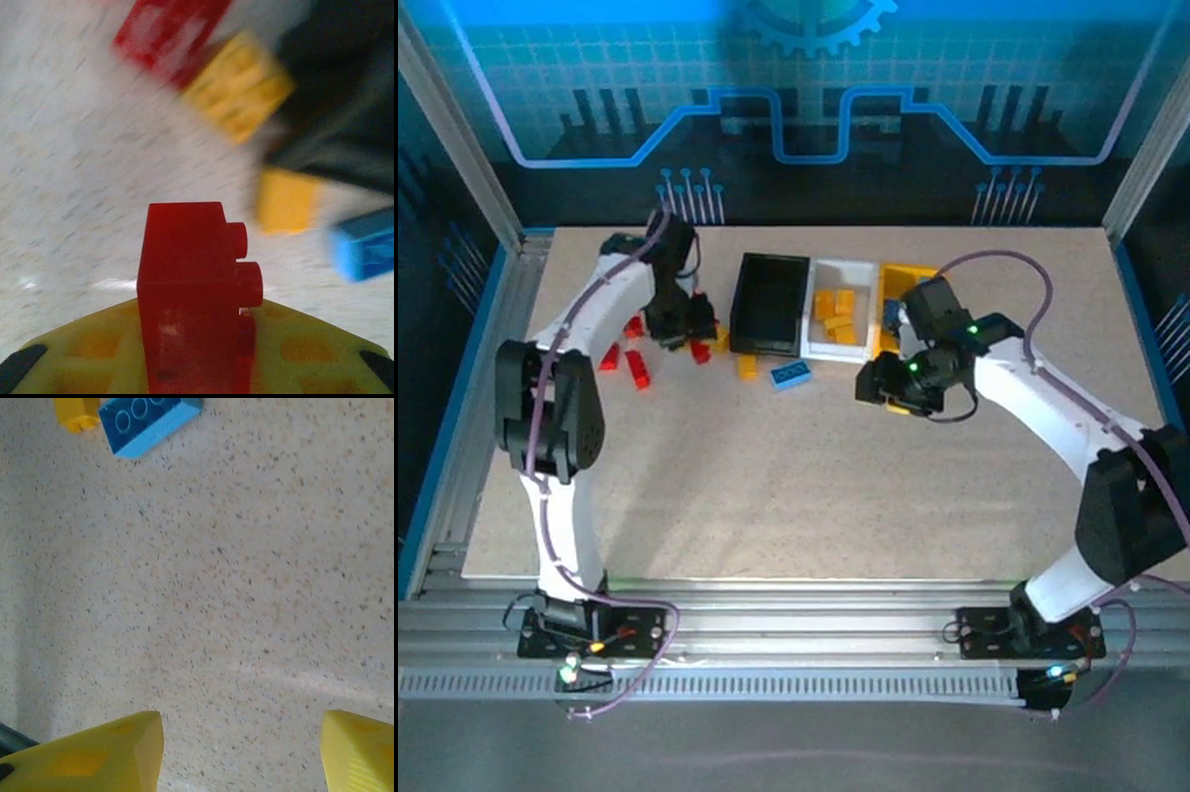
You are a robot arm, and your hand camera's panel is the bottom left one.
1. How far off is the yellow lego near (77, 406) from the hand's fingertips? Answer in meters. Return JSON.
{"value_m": 0.254}
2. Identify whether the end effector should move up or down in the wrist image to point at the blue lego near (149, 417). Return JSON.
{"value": "up"}
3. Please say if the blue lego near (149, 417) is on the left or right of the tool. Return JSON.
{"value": "left"}
